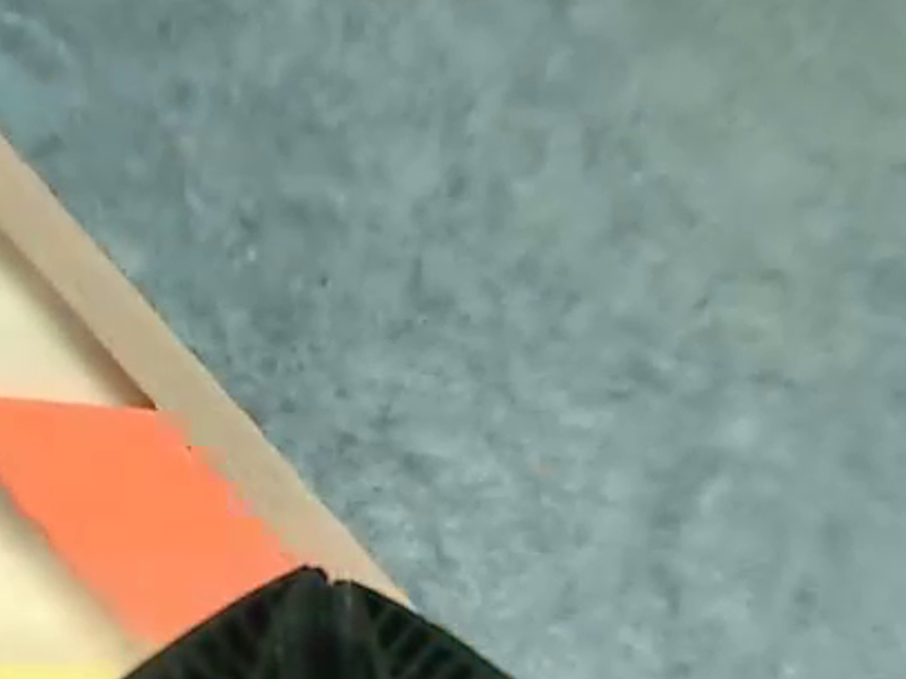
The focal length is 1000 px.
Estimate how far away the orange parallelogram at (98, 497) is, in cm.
15.4
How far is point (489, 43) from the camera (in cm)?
18.8
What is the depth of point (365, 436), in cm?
17.4
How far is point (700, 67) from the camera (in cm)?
19.5
